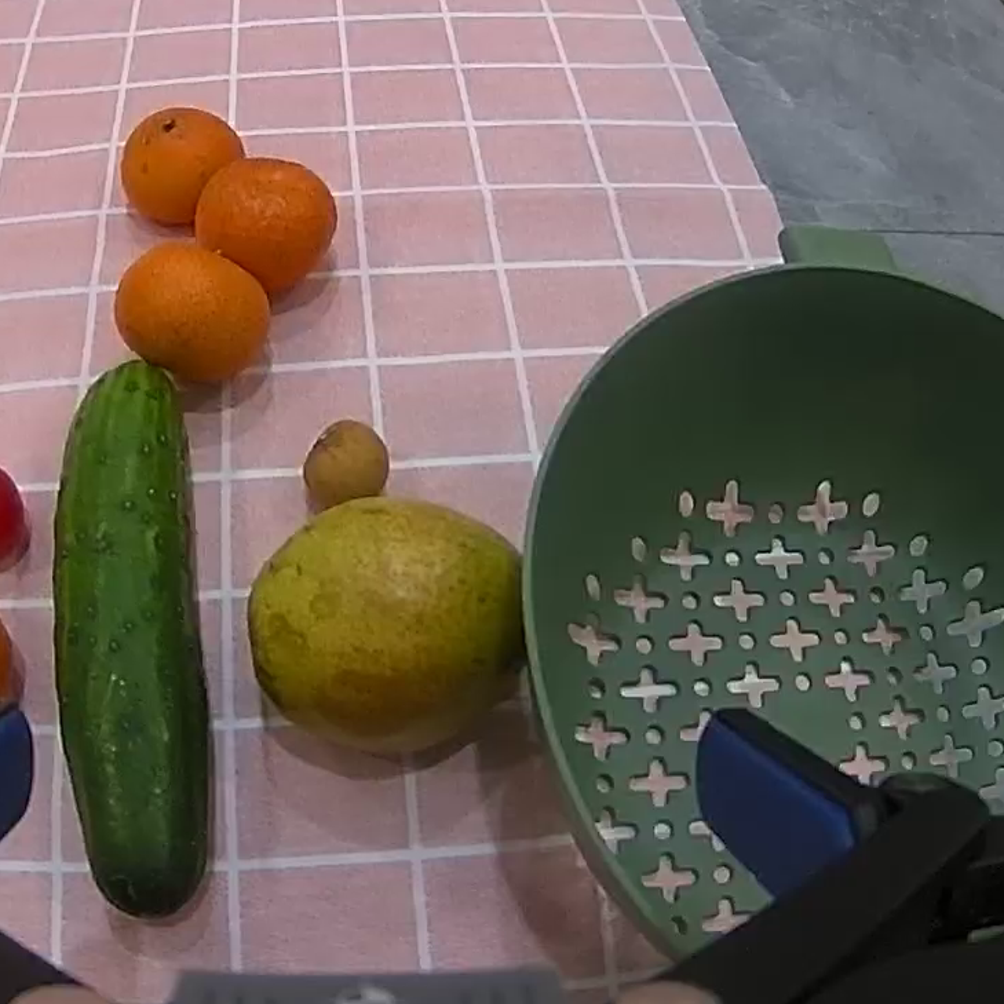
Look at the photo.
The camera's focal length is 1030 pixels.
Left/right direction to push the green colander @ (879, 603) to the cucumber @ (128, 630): left.
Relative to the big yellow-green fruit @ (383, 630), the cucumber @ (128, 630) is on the left in the image.
